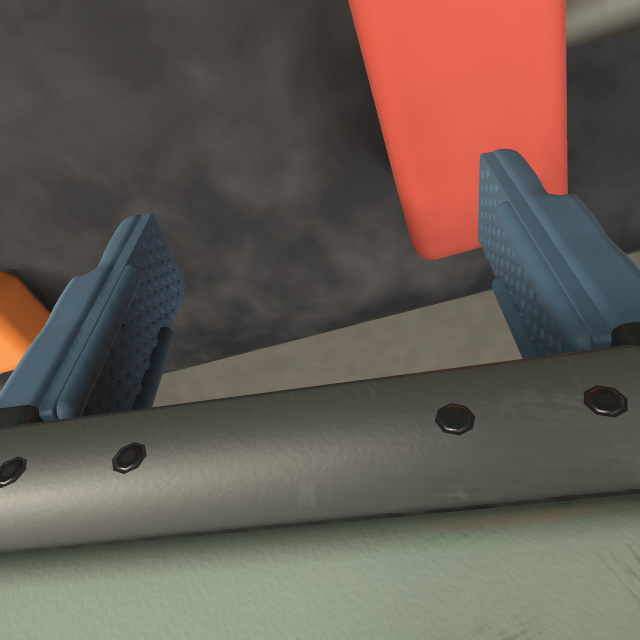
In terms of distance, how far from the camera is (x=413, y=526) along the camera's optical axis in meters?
0.053

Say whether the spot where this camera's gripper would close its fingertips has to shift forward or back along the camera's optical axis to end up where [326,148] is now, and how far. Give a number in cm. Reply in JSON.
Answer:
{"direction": "forward", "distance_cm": 9.8}

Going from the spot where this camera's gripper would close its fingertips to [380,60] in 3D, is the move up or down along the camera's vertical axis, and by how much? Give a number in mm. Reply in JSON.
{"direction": "up", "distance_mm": 50}

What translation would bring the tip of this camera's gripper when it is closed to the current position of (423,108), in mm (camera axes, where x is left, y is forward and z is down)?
(-34, 8, -39)

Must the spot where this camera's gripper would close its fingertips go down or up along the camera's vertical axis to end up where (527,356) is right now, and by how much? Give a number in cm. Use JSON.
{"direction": "down", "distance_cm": 3.7}

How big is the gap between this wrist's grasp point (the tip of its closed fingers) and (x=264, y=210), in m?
0.128

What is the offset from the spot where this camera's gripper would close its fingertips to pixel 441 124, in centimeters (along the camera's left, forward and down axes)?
(-4.0, 1.1, -3.5)

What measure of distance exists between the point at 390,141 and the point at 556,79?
5.4cm

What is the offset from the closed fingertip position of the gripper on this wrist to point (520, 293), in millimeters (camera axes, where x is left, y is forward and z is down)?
(-47, -37, 23)

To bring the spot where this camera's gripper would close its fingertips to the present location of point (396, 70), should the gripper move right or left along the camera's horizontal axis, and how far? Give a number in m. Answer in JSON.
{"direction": "right", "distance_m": 0.024}

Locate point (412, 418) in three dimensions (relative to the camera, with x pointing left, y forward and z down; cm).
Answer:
(-1.2, 6.3, 1.2)

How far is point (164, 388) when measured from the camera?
1.239 meters

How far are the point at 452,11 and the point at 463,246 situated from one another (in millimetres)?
81

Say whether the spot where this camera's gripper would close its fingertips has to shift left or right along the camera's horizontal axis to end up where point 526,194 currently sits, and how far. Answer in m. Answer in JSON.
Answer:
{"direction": "right", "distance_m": 0.048}

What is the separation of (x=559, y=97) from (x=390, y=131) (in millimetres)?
54

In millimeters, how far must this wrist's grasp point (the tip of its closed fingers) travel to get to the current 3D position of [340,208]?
125

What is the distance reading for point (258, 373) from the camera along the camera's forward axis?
3.958ft

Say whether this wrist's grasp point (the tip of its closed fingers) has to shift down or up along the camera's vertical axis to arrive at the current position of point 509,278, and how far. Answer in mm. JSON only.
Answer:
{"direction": "down", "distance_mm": 19}

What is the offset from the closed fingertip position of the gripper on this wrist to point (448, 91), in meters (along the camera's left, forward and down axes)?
(-0.041, 0.005, -0.043)

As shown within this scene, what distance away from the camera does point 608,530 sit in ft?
0.157
